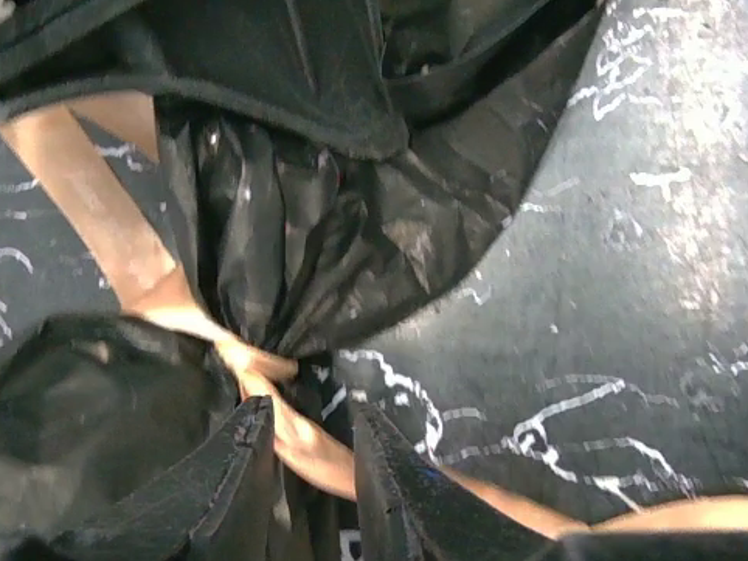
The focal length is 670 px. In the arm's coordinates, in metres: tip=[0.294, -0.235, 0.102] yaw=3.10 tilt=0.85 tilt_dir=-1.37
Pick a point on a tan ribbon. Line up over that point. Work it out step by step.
Tan ribbon: pixel (47, 140)
Spot straight below the gripper: (378, 371)
Gap right in the image ≈ -0.129 m
Gap up in the image ≈ 0.085 m
Image right, in the arm's axes = (cos(yaw), sin(yaw)) = (cos(3.10), sin(3.10)) = (-0.999, 0.042)
Image up, in the arm's axes = (-sin(yaw), cos(yaw)) = (-0.042, -0.999)
Move = gap right × image right + gap up × image up = -0.129 × (-0.999, 0.042) + 0.085 × (-0.042, -0.999) = (0.125, -0.090) m
Target = tip + move = (0.294, -0.235) + (0.125, -0.090) = (0.419, -0.325) m
Length of the move = √(0.125² + (-0.090)²) = 0.154 m
Lined up already (within 0.02 m)? 0.154 ≥ 0.02, so no
